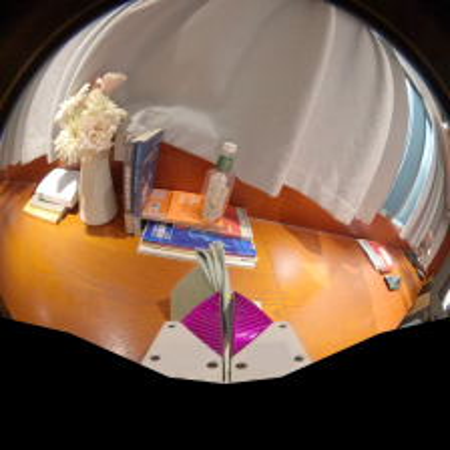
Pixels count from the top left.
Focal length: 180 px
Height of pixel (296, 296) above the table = 0.0 inches.
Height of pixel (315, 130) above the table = 14.5 inches.
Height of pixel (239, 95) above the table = 15.0 inches.
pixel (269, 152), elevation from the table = 10.3 inches.
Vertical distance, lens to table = 12.8 inches.
